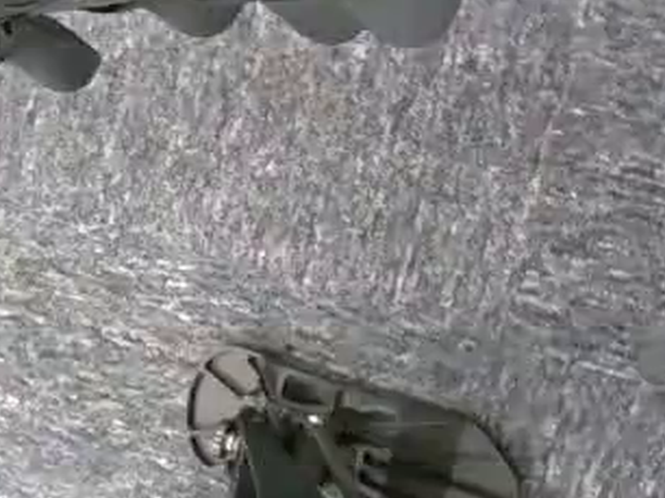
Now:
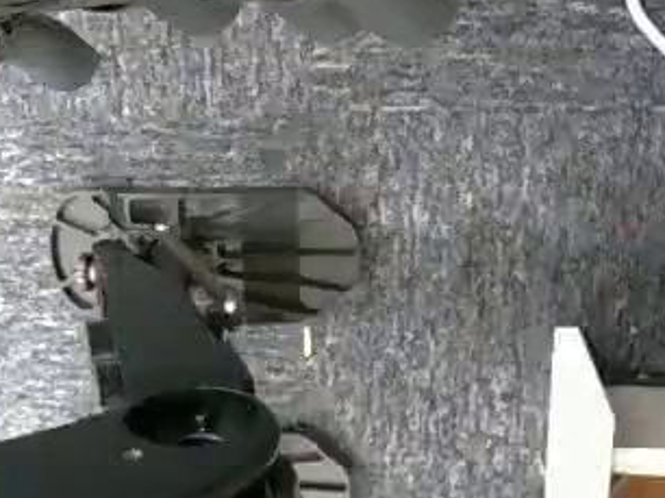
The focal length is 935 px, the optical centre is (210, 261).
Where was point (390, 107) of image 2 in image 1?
[590, 364]
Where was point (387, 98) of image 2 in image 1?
[590, 354]
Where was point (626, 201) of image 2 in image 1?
out of view
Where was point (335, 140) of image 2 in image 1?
[520, 378]
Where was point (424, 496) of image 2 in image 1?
out of view
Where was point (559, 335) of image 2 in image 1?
out of view
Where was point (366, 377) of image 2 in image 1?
out of view
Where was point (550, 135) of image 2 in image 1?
out of view
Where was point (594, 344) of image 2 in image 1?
out of view
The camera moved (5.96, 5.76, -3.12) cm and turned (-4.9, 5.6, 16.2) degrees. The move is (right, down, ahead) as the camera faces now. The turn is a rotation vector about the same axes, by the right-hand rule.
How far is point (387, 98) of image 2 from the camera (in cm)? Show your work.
Match in image 1: (590, 354)
Lens distortion: small
Corrected for the turn = (590, 354) rotated by (4.9, -5.6, -16.2) degrees = (488, 180)
Disparity in x = 488 − 387 = 101 px
Pixels from centre = 488 − 210 = 278 px
Depth = (focal length × move right − pixels from centre × move ahead) ÷ disparity = (935 × 5.96 − 278 × (-3.12)) ÷ 101 = (5572.6 − (-867.36)) ÷ 101 = 6439.96 ÷ 101 = 63.8 cm
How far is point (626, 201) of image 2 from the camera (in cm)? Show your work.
Match in image 1: out of view, so can't triangulate
Depth ≈ 60.4 cm
